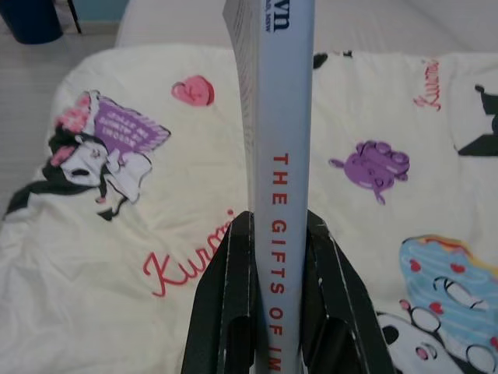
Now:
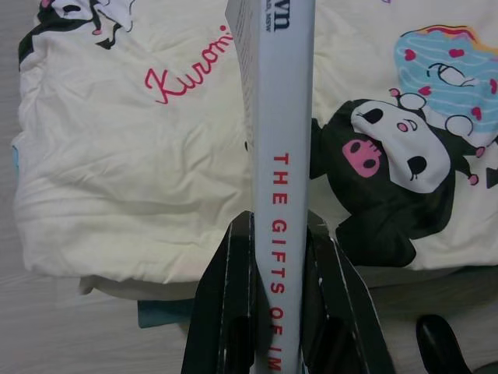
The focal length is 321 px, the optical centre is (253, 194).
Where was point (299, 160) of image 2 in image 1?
moved
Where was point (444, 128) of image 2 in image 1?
[466, 359]
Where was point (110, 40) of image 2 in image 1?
[113, 210]
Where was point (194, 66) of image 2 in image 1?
[198, 251]
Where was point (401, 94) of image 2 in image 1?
[412, 308]
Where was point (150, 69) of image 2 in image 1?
[151, 253]
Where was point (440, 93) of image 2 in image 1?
[452, 314]
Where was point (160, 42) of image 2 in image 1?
[166, 221]
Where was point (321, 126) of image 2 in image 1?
hidden
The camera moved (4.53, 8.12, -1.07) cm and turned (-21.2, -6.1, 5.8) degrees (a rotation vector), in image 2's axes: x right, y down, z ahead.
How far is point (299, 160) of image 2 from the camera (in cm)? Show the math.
Same point in image 1: it moved, so can't triangulate
Depth: about 7.1 cm
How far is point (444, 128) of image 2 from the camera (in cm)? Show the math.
Same point in image 1: (466, 359)
Lens distortion: small
With the camera's turn undone = (466, 359) rotated by (21.2, 6.1, -5.8) degrees = (503, 212)
Disparity in y = 212 - 128 = 84 px
Pixels from centre = 212 - 194 = 18 px
Depth = (focal length * move down - pixels from centre * move ahead) / disparity = (321 * 8.12 - 18 * (-1.07)) / 84 = (2606.52 - (-19.26)) / 84 = 2625.78 / 84 = 31.3 cm
